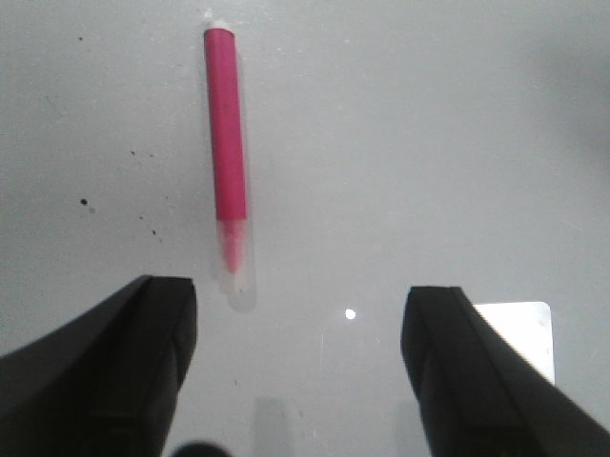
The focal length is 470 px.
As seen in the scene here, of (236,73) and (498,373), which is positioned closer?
(498,373)

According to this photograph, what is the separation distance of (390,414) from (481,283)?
83 mm

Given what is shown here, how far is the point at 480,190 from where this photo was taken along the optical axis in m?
0.25

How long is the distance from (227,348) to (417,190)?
5.11 inches

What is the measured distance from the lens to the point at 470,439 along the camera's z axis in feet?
0.23

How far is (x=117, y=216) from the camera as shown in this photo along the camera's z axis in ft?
0.81

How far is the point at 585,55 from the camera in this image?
0.831ft

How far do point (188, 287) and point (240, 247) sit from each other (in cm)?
13.8

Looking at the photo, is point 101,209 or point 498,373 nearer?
point 498,373

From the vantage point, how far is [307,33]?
253 millimetres

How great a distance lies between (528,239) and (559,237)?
0.054ft

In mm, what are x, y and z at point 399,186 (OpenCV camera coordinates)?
(50, -11, 248)

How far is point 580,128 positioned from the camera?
9.88 inches

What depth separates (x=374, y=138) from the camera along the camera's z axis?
250mm

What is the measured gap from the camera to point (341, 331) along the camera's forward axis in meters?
0.24

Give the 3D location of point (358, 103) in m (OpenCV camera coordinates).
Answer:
(0.028, -0.056, 0.251)

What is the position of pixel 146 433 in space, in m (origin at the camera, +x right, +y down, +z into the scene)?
(-0.025, 0.036, 0.075)

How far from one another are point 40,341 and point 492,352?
0.263 ft

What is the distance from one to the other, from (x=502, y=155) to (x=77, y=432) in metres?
0.23

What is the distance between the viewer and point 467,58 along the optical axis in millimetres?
253
